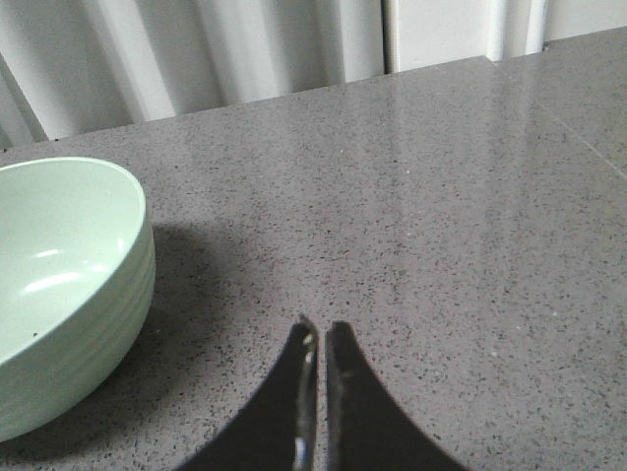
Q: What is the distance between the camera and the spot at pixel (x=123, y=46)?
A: 55.6 centimetres
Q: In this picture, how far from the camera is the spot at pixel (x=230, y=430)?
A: 7.4 centimetres
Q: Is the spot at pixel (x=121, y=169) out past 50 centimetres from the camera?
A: no
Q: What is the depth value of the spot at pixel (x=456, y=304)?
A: 31.0 centimetres
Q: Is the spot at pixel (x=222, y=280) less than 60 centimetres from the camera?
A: yes
